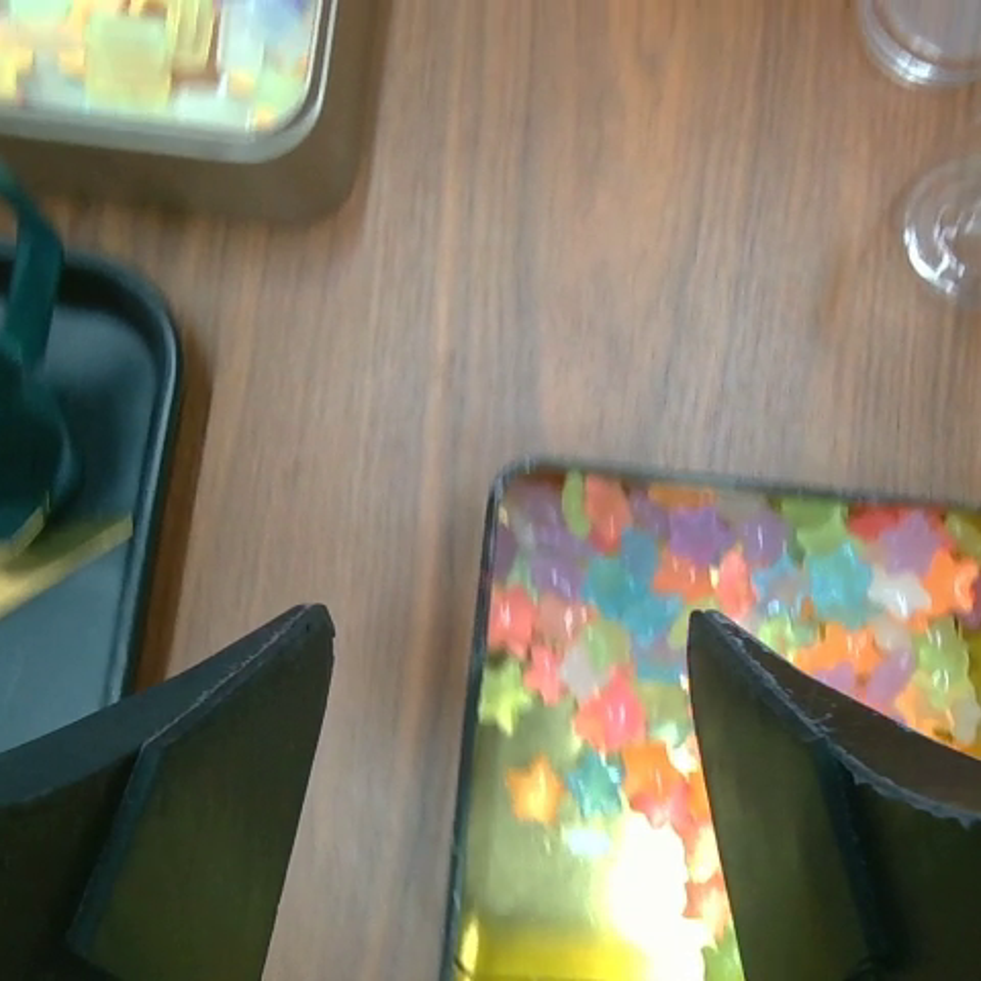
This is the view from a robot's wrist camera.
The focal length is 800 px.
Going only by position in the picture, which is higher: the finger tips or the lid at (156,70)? the lid at (156,70)
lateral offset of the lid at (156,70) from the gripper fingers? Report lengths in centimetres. left: 12.8 cm
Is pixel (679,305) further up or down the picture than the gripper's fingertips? up
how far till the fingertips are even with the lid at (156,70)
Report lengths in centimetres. about 21.3 cm
